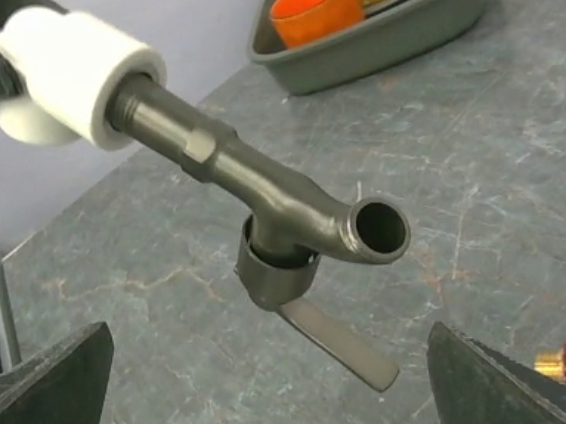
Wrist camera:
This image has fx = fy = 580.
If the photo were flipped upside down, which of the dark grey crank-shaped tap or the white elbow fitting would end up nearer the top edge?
the dark grey crank-shaped tap

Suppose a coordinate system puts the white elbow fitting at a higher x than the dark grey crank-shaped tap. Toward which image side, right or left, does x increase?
left

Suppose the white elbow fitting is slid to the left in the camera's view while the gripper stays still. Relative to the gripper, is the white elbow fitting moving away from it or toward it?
away from it

